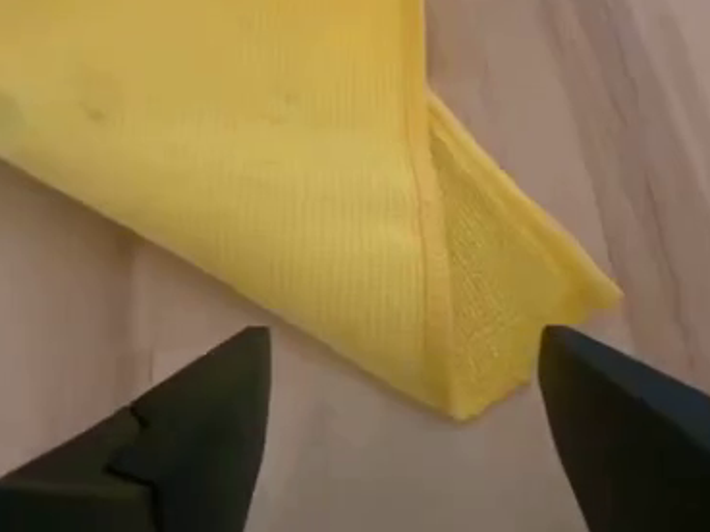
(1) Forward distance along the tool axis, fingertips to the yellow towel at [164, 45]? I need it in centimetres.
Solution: 7
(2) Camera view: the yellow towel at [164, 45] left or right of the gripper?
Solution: left
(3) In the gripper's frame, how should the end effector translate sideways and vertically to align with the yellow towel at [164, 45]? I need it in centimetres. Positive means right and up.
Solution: [-6, 5]
